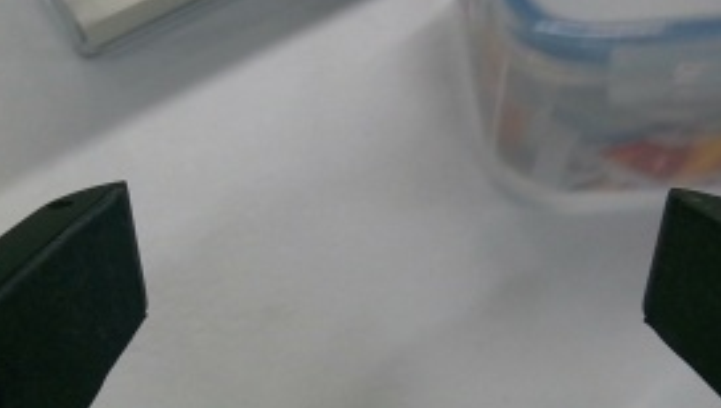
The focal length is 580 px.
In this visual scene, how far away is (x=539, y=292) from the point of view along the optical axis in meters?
0.162

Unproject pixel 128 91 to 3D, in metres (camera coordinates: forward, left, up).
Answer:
(0.218, 0.088, 0.042)

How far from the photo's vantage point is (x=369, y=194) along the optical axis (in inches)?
7.28

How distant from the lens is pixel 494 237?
0.569 ft

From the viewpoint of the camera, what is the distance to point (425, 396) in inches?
5.80

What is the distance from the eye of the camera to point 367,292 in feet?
0.541

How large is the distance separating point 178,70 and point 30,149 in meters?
0.061

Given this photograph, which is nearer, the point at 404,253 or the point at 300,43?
the point at 404,253

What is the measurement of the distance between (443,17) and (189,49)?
0.102 meters

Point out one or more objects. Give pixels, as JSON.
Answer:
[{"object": "large box", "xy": [693, 67]}]

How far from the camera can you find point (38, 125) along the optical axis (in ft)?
0.691

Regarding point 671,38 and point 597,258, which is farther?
point 597,258

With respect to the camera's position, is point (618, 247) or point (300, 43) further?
point (300, 43)

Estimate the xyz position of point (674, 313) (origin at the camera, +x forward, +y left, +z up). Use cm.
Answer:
(9.2, -5.0, -1.8)

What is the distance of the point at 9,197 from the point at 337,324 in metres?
0.123

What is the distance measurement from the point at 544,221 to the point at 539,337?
38mm

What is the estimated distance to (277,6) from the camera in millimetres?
241

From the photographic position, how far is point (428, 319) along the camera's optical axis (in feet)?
0.523
